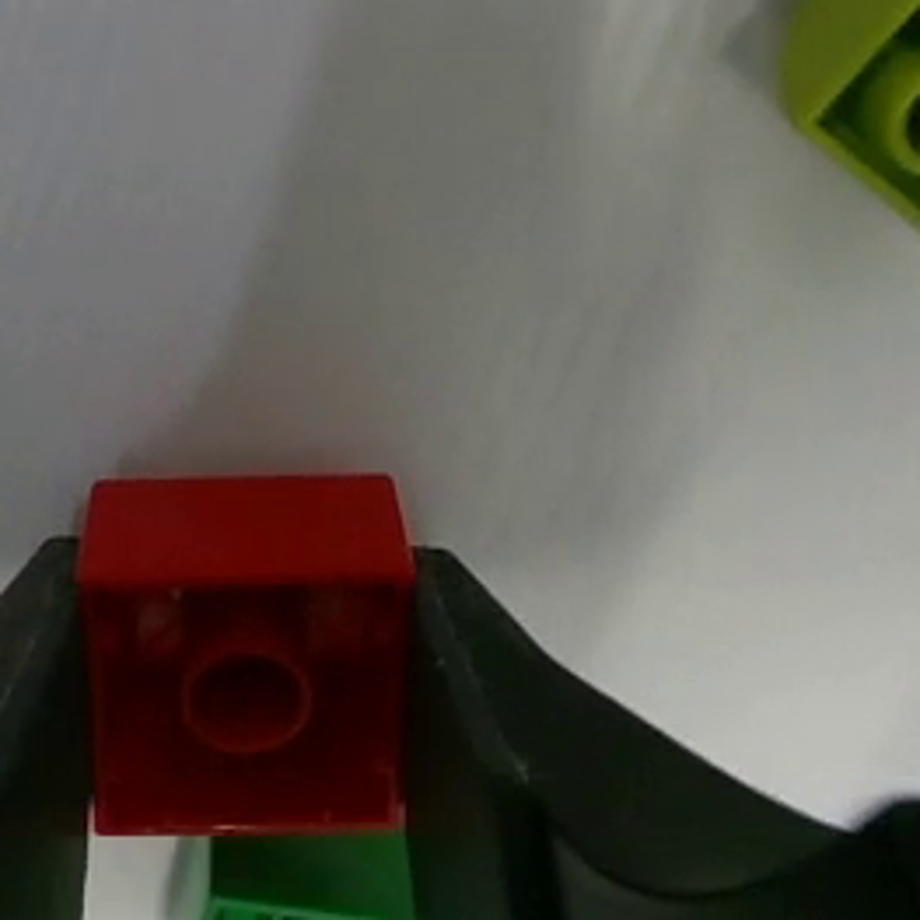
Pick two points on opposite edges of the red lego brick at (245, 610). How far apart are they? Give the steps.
True size ≈ 3.5 cm
Edges: (242, 481), (251, 831)
Apparent size = sqrt((251 - 242)^2 + (831 - 481)^2) = 350 px
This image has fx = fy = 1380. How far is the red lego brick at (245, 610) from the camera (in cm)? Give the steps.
Depth = focal length * true size / apparent size = 1380 * 3.5 / 350 = 13.8 cm
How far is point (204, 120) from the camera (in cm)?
13.1
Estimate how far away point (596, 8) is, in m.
0.13
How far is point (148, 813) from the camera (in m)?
0.14
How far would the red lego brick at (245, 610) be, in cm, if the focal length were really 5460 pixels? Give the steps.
Depth = focal length * true size / apparent size = 5460 * 3.5 / 350 = 54.6 cm
